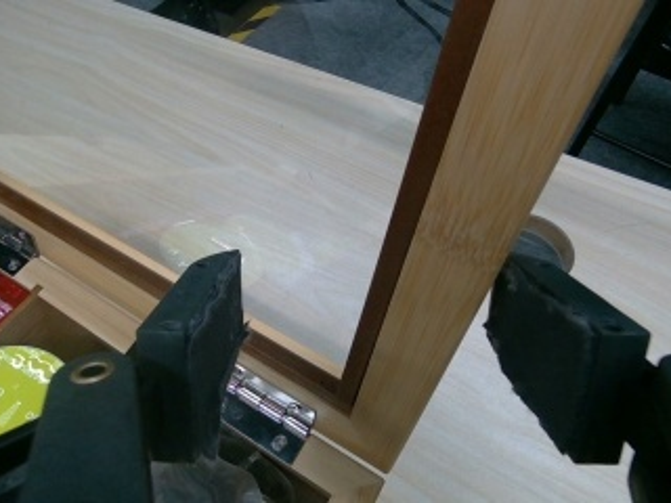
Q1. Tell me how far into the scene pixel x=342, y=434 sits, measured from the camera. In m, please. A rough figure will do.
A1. 0.14

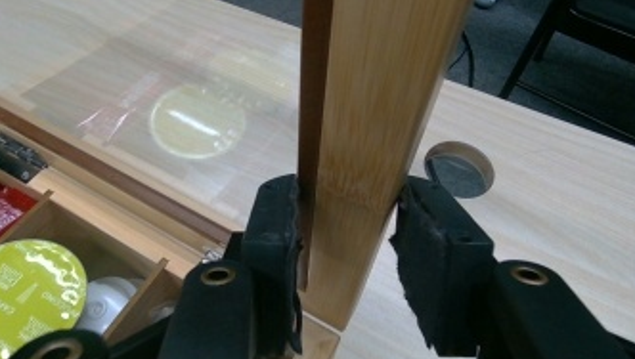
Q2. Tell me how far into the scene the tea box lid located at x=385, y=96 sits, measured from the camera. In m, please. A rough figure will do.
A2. 0.07

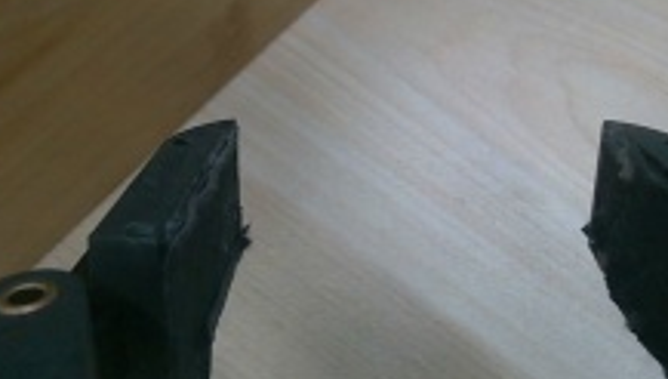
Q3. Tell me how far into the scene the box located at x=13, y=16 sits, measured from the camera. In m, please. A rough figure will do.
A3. 0.10

